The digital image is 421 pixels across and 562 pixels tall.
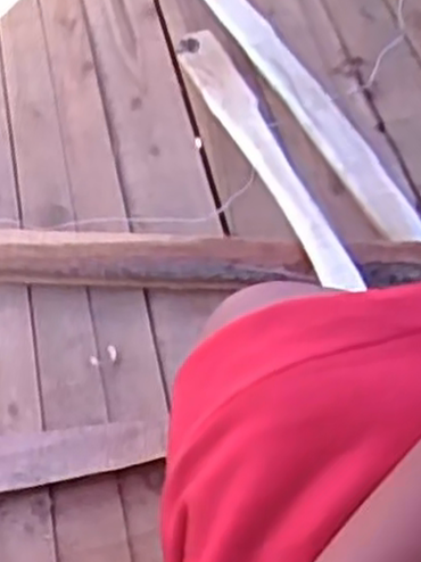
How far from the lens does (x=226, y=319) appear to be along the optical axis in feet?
1.91

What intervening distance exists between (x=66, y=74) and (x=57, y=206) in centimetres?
19.7

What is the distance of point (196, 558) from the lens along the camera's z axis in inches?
19.97

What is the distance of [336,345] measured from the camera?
20.52 inches

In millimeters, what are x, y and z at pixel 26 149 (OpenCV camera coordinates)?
(-190, -135, 914)

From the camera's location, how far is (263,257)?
756 millimetres

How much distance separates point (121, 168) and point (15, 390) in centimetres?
27.4

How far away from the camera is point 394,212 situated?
839 mm

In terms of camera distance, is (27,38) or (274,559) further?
(27,38)

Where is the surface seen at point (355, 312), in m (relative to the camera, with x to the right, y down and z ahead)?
(0.089, 0.020, 0.532)

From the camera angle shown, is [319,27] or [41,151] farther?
[319,27]

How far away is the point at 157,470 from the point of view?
67.0cm

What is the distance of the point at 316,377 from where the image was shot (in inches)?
20.17

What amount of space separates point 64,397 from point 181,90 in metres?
0.40

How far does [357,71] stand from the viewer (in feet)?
3.21

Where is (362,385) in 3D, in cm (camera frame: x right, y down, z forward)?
(8.9, 6.1, 50.5)

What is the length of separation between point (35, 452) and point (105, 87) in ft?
1.54

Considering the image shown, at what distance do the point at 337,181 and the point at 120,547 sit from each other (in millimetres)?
419

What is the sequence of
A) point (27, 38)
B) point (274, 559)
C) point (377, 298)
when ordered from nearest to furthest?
1. point (274, 559)
2. point (377, 298)
3. point (27, 38)

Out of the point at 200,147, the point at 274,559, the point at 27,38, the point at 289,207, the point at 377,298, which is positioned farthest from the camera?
the point at 27,38

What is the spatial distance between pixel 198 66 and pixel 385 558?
2.210ft

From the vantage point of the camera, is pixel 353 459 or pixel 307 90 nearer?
pixel 353 459

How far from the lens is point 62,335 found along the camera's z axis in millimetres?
766
